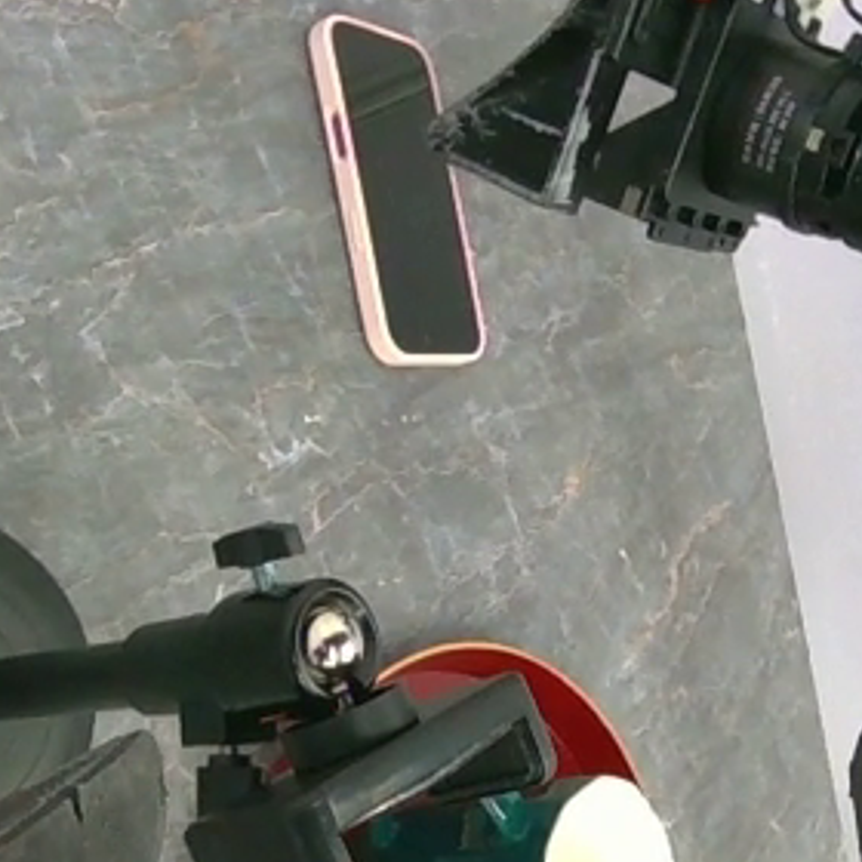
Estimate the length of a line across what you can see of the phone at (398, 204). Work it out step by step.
Physical size: about 15.4 cm
Edge pixels: (362, 23), (431, 363)
Size in the image = sqrt((431 - 362)^2 + (363 - 23)^2) = 347 px
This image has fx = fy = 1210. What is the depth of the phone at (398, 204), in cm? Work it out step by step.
Depth = focal length * physical size / size in the image = 1210 * 15.4 / 347 = 53.7 cm
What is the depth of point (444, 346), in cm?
55.4
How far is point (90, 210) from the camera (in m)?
0.41
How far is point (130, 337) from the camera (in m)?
0.42
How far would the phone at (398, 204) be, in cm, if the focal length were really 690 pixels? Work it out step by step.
Depth = focal length * physical size / size in the image = 690 * 15.4 / 347 = 30.6 cm
